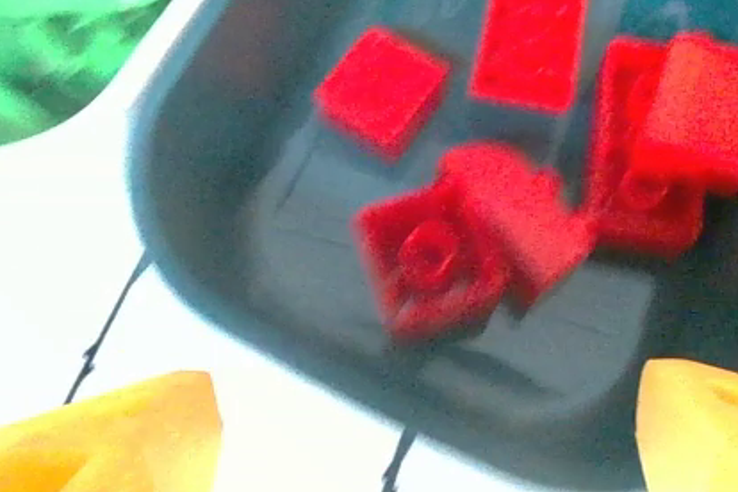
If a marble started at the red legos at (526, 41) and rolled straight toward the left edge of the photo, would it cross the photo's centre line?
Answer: yes
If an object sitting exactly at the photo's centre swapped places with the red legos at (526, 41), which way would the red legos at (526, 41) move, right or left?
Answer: left
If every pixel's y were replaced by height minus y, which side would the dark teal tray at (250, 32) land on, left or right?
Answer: left
